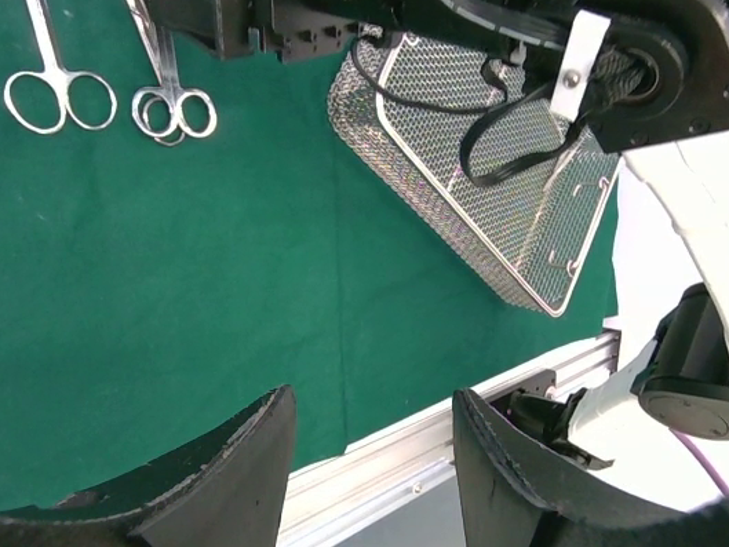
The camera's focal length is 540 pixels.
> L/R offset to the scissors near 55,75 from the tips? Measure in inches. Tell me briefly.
In the left-right direction, the scissors near 55,75 is displaced from the claw by 7.2in left.
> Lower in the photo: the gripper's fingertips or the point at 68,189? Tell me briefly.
The gripper's fingertips are lower in the photo.
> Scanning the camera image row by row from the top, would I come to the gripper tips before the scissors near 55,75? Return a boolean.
False.
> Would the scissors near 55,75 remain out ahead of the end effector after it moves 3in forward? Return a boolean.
true
